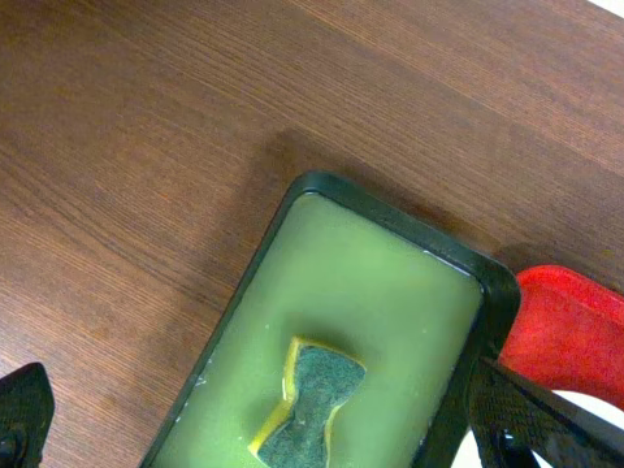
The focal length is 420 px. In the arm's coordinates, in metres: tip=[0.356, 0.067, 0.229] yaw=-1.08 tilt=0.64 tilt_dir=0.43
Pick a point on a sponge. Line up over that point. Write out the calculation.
Sponge: at (323, 372)
Going straight down, the gripper lands at: (245, 334)
Error right in the picture ≈ 0.057 m
Error up in the picture ≈ -0.026 m
Picture right, in the arm's axes = (cos(yaw), sin(yaw)) = (cos(-1.08), sin(-1.08)) = (0.471, -0.882)
Picture up, in the arm's axes = (-sin(yaw), cos(yaw)) = (0.882, 0.471)
Move = error right × picture right + error up × picture up = 0.057 × (0.471, -0.882) + (-0.026) × (0.882, 0.471) = (0.004, -0.063) m
Target = tip + move = (0.356, 0.067) + (0.004, -0.063) = (0.360, 0.004) m
Distance to move = √(0.004² + (-0.063)²) = 0.063 m
Lined up already (within 0.02 m)? 0.063 ≥ 0.02, so no
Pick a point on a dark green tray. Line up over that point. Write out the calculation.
Dark green tray: at (326, 183)
Going straight down, the gripper lands at: (245, 334)
Error right in the picture ≈ 0.061 m
Error up in the picture ≈ 0.116 m
Picture right, in the arm's axes = (cos(yaw), sin(yaw)) = (cos(-1.08), sin(-1.08)) = (0.471, -0.882)
Picture up, in the arm's axes = (-sin(yaw), cos(yaw)) = (0.882, 0.471)
Move = error right × picture right + error up × picture up = 0.061 × (0.471, -0.882) + 0.116 × (0.882, 0.471) = (0.131, 0.001) m
Target = tip + move = (0.356, 0.067) + (0.131, 0.001) = (0.487, 0.068) m
Distance to move = √(0.131² + 0.001²) = 0.131 m
Lined up already (within 0.02 m)? 0.131 ≥ 0.02, so no
